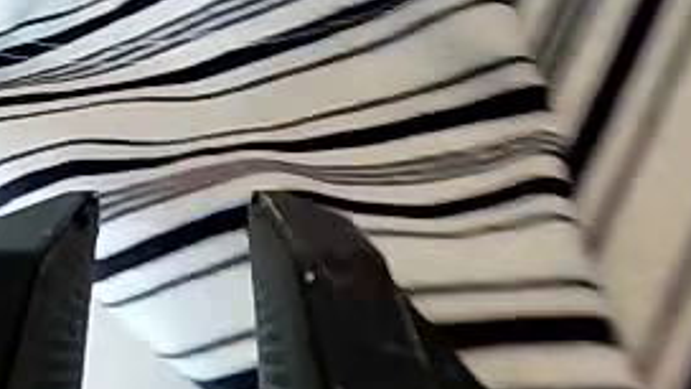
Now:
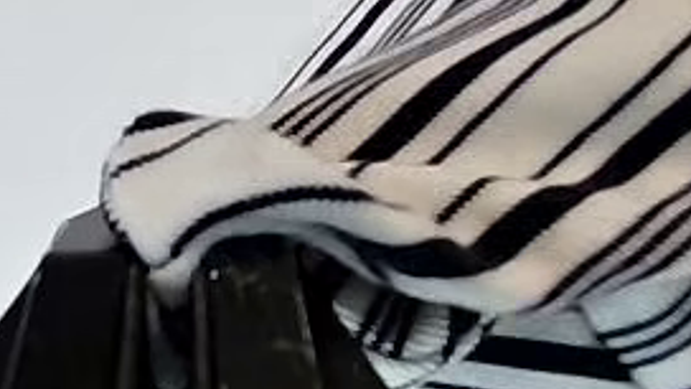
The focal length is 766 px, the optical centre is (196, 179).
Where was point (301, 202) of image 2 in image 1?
moved
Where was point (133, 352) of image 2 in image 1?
on the gripper
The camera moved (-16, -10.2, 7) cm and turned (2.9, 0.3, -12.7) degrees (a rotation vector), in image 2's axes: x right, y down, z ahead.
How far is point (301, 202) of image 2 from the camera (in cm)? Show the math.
Same point in image 1: it moved, so can't triangulate
Depth by eye ≈ 7.9 cm
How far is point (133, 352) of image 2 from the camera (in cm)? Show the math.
Same point in image 1: it moves with the camera, so can't triangulate
Depth by eye ≈ 6.7 cm
